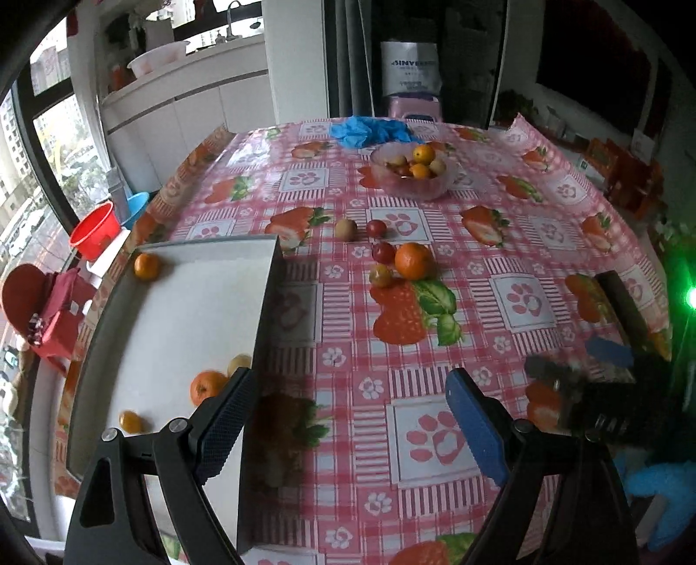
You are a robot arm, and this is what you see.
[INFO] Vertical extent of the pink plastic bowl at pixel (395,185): 0.050 metres
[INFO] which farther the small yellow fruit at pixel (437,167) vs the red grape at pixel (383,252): The small yellow fruit
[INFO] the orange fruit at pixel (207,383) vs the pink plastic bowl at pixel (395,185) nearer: The orange fruit
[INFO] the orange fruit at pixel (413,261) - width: 0.040 metres
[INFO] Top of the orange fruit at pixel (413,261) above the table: 0.032 metres
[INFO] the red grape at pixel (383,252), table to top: 0.018 metres
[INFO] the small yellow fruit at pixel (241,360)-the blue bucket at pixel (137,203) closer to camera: The small yellow fruit
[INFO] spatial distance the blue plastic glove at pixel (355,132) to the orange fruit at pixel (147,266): 0.430 metres
